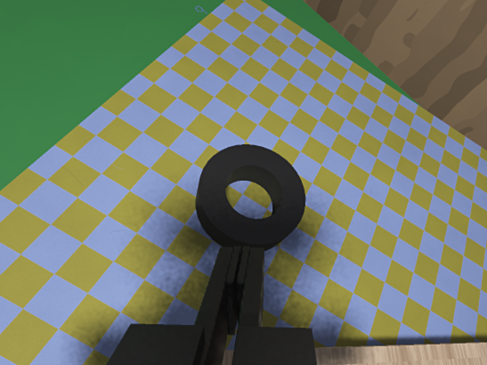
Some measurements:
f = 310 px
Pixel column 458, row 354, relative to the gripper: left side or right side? right
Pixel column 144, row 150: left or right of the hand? left
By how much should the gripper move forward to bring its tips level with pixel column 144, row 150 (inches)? 3.3
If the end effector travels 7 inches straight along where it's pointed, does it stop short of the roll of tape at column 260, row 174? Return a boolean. false
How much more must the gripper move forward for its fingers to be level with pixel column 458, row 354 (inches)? 1.4
